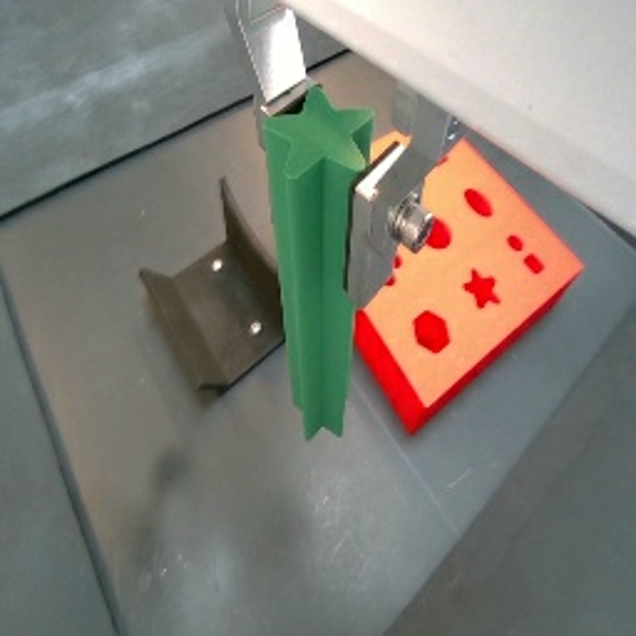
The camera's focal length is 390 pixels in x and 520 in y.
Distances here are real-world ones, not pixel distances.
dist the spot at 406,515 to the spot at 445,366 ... 0.10 metres
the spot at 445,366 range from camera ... 0.34 metres
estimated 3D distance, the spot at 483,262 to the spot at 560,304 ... 0.13 metres
